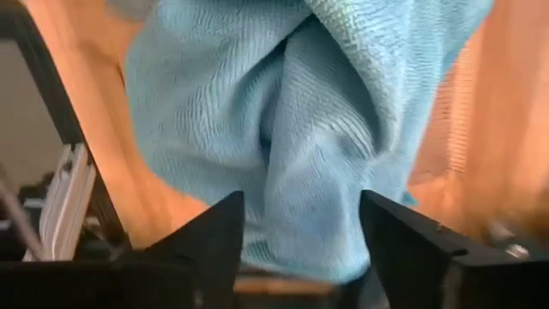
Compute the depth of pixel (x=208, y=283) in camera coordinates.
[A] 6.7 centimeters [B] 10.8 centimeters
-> [A]
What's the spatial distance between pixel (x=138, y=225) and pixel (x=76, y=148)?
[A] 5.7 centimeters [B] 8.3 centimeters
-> [B]
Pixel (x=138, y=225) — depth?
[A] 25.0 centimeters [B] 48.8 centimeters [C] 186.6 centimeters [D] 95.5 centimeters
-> [A]
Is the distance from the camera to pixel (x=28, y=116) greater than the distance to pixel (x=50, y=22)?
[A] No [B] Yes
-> [B]
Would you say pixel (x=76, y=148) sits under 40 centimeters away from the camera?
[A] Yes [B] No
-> [A]
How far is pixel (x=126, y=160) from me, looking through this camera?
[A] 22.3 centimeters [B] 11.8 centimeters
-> [A]
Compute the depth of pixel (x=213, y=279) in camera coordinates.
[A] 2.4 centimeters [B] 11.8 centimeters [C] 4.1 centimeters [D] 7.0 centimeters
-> [D]
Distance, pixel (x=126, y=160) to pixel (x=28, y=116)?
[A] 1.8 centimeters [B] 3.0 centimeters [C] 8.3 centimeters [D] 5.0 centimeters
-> [C]
